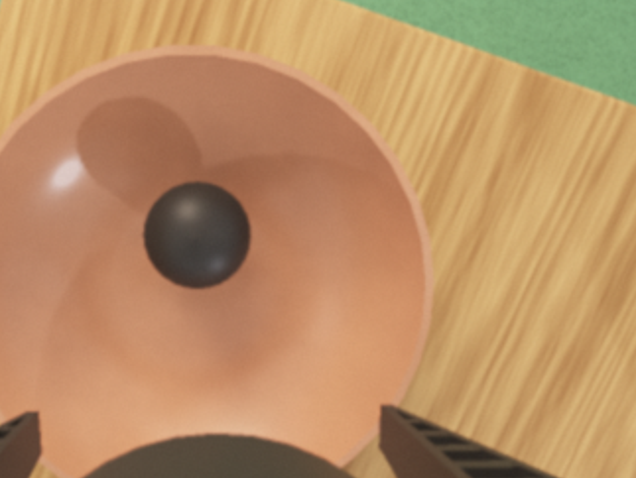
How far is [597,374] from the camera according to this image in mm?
270

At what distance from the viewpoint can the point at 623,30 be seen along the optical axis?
1023 millimetres

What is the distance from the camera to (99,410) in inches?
7.87

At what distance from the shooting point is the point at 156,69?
6.84 inches

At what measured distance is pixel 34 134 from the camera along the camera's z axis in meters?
0.167

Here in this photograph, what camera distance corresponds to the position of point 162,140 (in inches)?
7.90

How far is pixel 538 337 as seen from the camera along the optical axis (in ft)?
0.857

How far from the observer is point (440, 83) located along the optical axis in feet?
0.778
